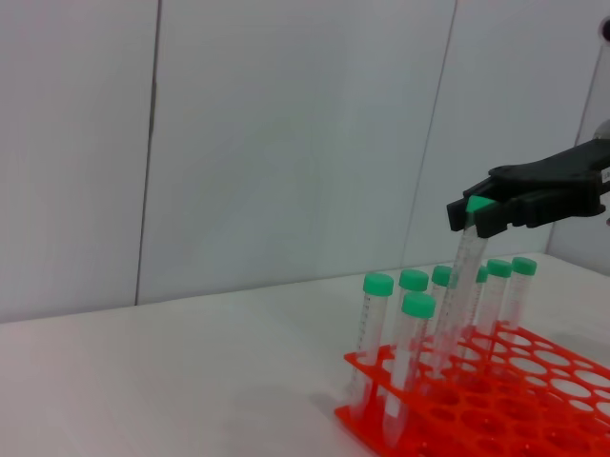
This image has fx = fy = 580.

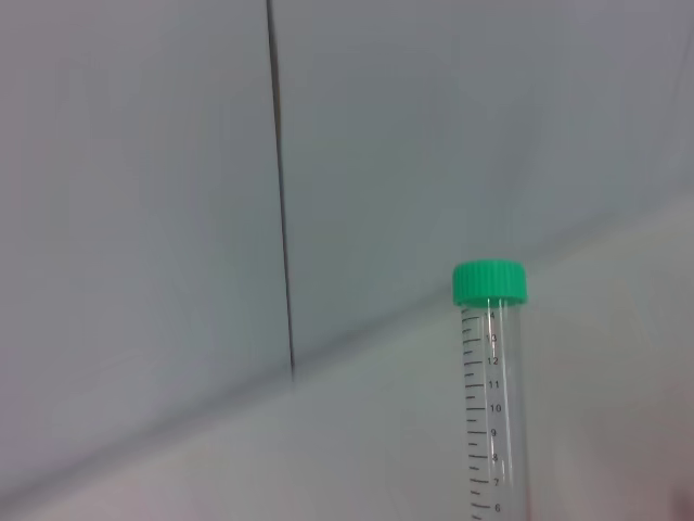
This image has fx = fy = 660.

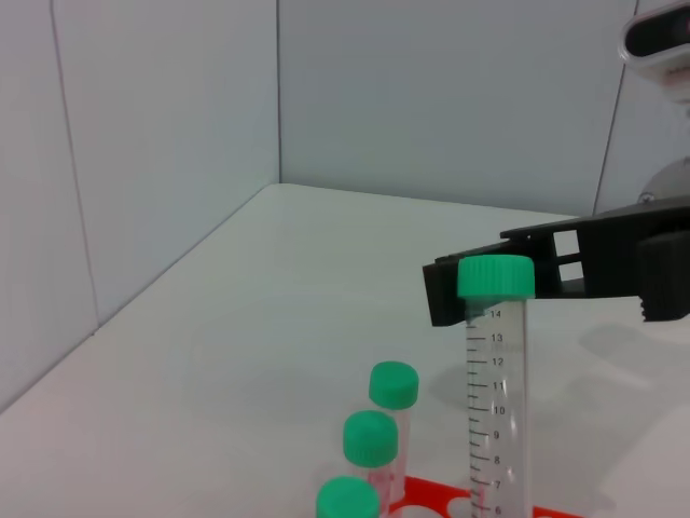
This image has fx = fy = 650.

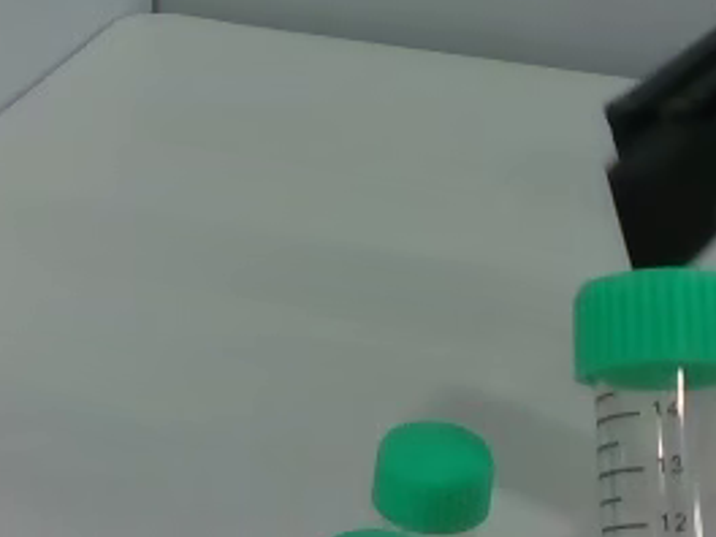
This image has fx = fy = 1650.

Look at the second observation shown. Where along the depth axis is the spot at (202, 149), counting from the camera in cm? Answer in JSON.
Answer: {"value_cm": 34.8}
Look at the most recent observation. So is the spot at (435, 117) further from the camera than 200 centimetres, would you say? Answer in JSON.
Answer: {"value": false}
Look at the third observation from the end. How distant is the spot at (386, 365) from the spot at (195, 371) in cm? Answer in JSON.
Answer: {"value_cm": 12.8}
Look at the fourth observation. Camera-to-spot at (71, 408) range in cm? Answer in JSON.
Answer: {"value_cm": 49.4}
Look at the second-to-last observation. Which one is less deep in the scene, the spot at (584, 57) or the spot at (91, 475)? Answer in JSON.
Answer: {"value": "spot at (91, 475)"}
